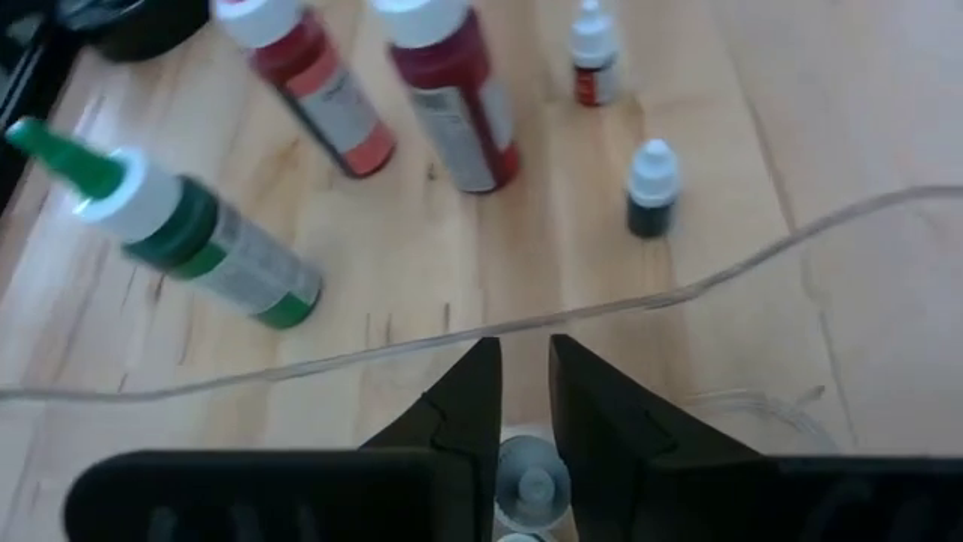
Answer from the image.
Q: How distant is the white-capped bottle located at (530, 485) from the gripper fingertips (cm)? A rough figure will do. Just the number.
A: 3
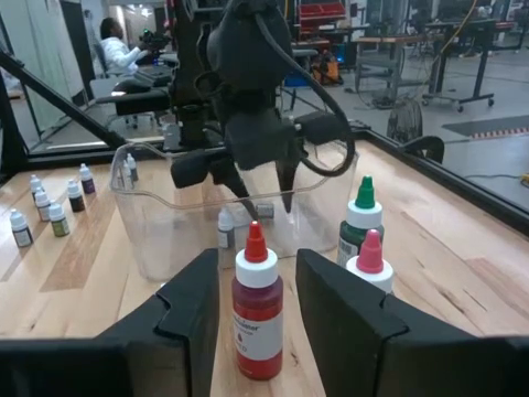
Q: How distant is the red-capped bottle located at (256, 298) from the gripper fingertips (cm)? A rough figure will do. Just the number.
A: 12
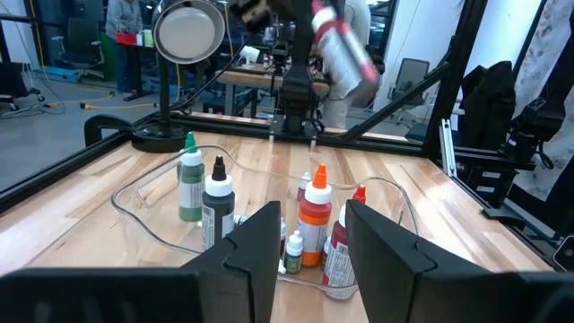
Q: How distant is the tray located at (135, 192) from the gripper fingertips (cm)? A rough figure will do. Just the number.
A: 42
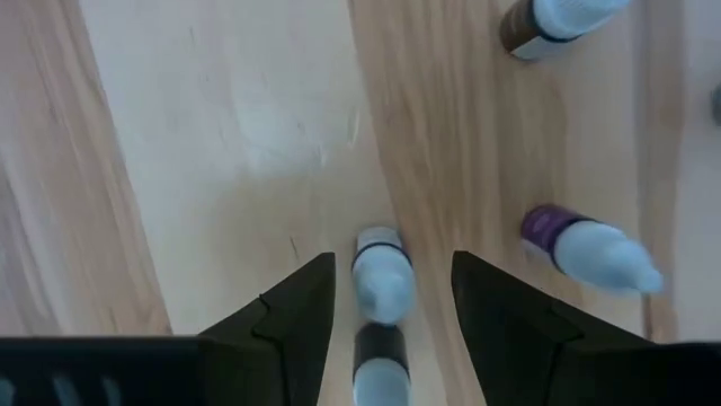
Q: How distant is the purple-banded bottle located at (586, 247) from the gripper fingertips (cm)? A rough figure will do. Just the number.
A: 5
